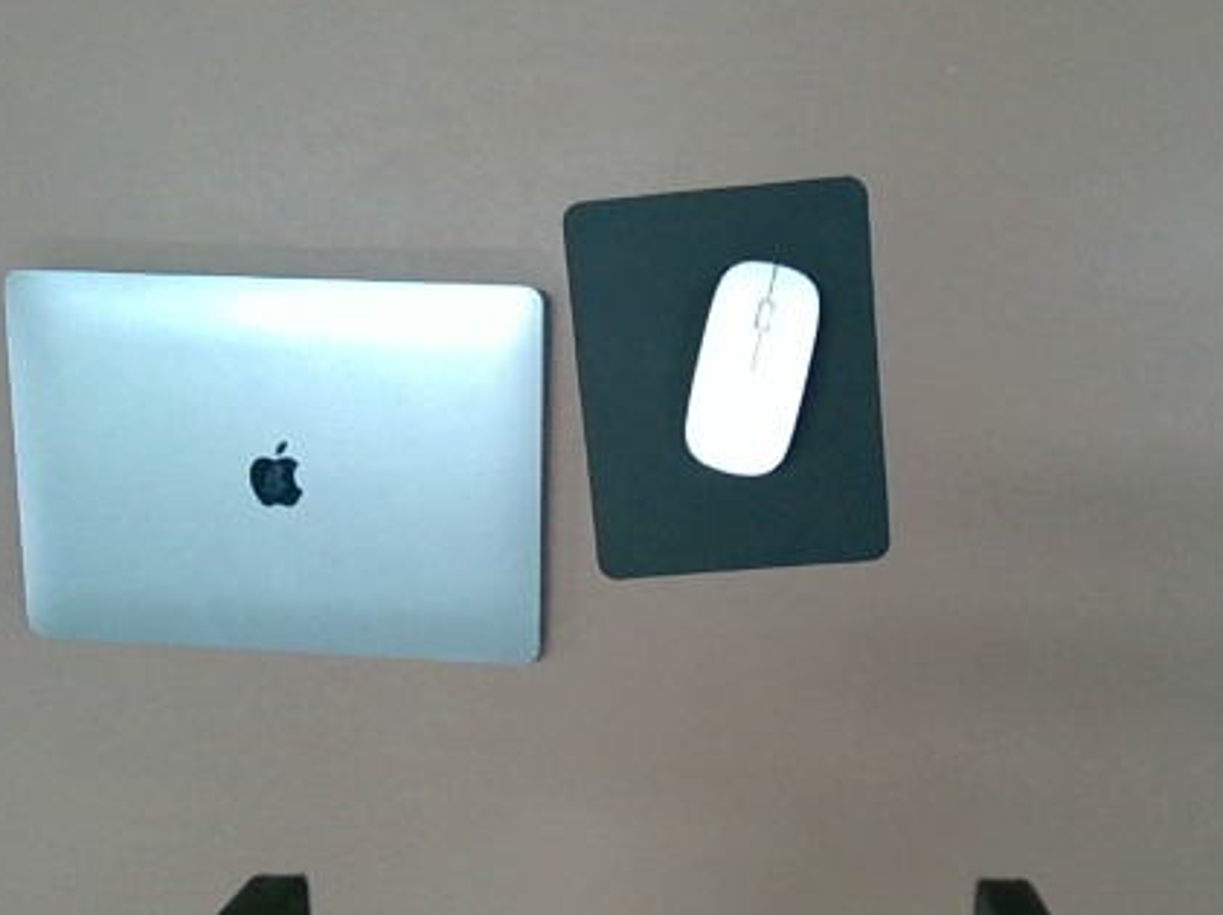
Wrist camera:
Horizontally, relative to the white oval mouse, is the closed silver laptop left or right in the picture?
Left.
Would the white oval mouse be narrow enough for fingers opened to 2.6 centimeters? Yes or no?
No.
